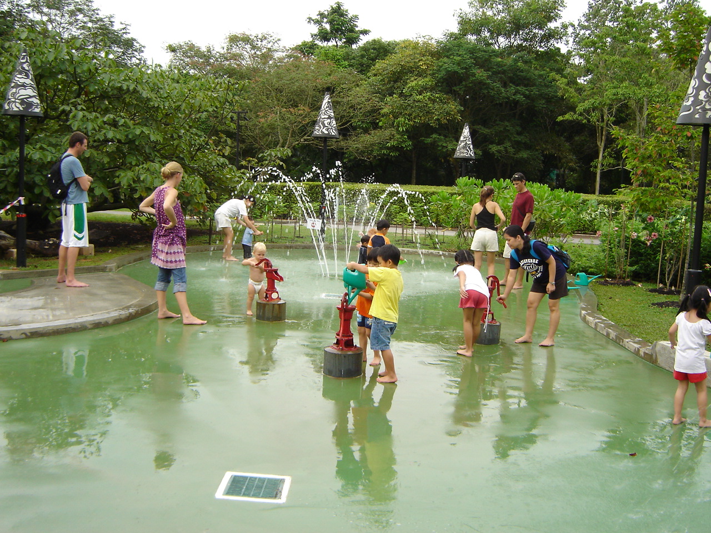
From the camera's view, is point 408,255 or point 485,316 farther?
point 408,255

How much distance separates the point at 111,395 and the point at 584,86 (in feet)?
110

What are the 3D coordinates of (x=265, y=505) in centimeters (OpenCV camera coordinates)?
(-48, 127, 330)

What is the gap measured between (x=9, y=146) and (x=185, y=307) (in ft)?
22.3

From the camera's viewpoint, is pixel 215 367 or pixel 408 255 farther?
pixel 408 255

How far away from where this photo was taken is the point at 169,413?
4504 mm

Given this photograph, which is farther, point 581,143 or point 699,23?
point 581,143

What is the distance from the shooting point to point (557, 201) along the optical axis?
13.3m

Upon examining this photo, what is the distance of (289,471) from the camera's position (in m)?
3.71

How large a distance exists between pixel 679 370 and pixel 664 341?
1899mm

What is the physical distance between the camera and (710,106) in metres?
6.63

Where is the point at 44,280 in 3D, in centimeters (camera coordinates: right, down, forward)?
(-446, 20, 893)

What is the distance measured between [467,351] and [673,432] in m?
2.20

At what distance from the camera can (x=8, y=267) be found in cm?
1005

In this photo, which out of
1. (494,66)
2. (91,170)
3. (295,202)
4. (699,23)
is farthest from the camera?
(494,66)

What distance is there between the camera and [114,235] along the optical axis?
1569 cm

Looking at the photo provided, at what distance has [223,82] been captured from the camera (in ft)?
46.9

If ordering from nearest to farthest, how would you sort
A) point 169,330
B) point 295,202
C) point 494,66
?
point 169,330
point 295,202
point 494,66

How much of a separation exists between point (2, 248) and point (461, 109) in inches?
1046

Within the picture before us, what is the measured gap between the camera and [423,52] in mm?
33781

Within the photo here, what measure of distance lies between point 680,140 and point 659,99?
875 inches

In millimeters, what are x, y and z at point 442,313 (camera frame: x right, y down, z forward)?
(1207, 647, 8586)

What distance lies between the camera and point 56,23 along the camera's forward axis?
34000 mm
